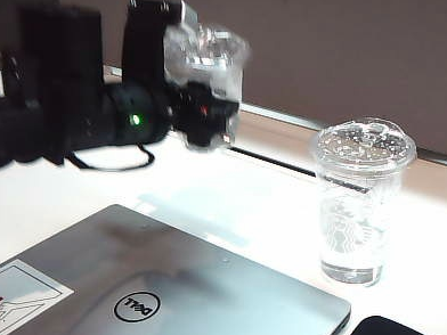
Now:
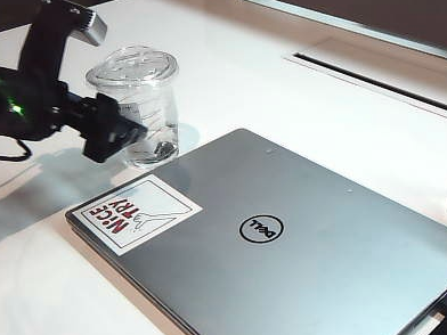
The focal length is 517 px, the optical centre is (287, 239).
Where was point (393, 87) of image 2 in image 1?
[264, 156]
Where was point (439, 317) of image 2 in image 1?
out of view
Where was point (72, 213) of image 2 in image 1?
out of view
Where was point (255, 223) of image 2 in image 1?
[131, 302]
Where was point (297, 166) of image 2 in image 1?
[172, 240]
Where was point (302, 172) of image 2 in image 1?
[178, 245]
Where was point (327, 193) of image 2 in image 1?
[203, 264]
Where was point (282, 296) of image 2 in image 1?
out of view
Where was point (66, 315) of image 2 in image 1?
out of view
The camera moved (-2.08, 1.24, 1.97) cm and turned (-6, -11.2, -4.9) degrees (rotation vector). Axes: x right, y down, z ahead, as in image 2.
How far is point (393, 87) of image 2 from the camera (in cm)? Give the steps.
In image 1: (264, 156)
Lens distortion: small
With the camera's turn undone = (264, 156) rotated by (6, 11.2, 4.9) degrees = (376, 101)
Shift in x = 376 - 393 = -17 px
Pixels from centre = 376 - 287 = 89 px
Depth = (focal length · move right - pixels from centre · move ahead) / shift = (517 · (-2.08) - 89 · 1.97) / (-17) = (-1075.36 - 175.33) / (-17) = -1250.69 / (-17) = 73.6 cm
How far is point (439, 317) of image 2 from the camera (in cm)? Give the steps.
In image 1: out of view, so can't triangulate
Estimated depth ≈ 41.0 cm
